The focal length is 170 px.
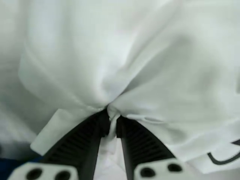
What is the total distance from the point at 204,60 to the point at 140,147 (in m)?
0.085

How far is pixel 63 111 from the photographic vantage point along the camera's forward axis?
0.479 feet

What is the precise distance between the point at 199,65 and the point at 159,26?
47 millimetres

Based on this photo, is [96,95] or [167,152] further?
[96,95]

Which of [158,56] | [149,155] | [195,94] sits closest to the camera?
[149,155]

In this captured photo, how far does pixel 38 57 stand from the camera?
116 millimetres

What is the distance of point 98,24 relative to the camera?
111 mm

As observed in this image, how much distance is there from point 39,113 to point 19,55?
0.045 m

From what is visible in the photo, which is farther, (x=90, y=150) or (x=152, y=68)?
(x=152, y=68)

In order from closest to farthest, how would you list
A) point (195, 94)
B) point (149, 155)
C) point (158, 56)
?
1. point (149, 155)
2. point (158, 56)
3. point (195, 94)

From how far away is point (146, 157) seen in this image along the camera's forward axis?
0.347ft

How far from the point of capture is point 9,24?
0.251ft

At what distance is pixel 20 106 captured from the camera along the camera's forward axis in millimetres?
103

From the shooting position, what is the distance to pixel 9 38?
80 mm

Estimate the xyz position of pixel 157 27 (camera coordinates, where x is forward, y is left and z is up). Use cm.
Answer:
(12.1, -2.7, 4.5)

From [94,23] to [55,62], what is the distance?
39 millimetres

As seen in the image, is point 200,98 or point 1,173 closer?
point 1,173

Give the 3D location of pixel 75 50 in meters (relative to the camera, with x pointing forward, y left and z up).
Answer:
(0.116, 0.031, 0.027)

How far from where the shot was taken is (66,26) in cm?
10.8

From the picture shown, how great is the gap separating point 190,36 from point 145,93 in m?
0.056

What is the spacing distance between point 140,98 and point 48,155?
83 mm

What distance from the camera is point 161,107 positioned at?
0.158m

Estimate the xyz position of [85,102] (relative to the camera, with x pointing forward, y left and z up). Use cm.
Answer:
(14.3, 2.9, -1.0)
